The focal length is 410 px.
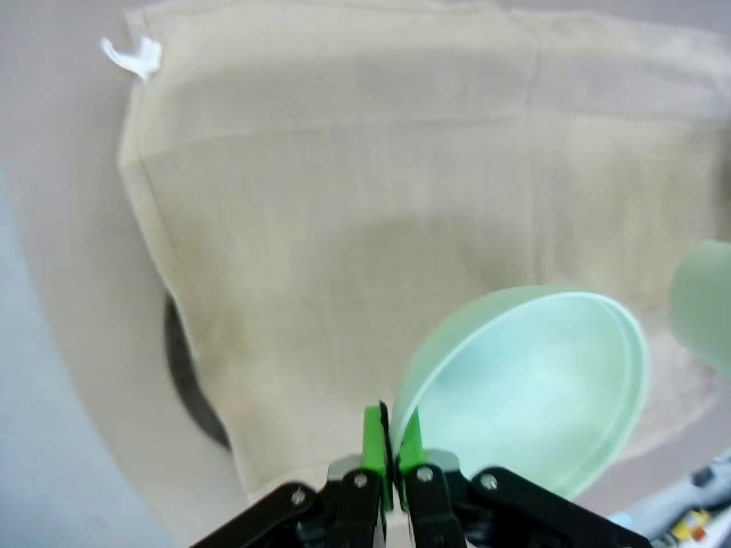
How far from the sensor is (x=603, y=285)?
10.53 inches

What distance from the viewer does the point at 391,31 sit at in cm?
18.0

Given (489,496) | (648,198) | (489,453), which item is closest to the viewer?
(489,496)

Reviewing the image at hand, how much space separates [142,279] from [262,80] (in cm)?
12.0

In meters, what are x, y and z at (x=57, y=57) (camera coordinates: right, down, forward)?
(-0.155, -0.116, 0.150)

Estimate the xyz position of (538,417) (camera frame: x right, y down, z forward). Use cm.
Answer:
(8.4, 6.3, 17.4)

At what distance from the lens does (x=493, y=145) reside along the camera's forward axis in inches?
8.38

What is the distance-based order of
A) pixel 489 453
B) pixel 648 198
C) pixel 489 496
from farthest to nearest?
pixel 648 198 > pixel 489 453 > pixel 489 496

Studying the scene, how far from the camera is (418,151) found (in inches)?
8.15

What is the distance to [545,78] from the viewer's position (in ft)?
0.666

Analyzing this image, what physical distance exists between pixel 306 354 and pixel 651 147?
0.910ft

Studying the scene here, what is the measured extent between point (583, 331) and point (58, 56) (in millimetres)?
283

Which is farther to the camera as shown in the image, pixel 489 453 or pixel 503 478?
pixel 489 453

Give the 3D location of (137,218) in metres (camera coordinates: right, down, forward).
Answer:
(-0.113, -0.033, 0.190)

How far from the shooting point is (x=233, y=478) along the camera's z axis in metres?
0.263

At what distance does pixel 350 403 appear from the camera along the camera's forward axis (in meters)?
0.258

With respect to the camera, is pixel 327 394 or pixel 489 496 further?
pixel 327 394

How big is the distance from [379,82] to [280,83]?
0.048 metres

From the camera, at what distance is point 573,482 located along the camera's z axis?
0.550ft

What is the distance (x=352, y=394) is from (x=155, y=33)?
23.4 centimetres

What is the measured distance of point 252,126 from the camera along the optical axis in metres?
0.186

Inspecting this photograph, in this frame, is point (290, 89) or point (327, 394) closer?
point (290, 89)

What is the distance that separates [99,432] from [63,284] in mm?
108
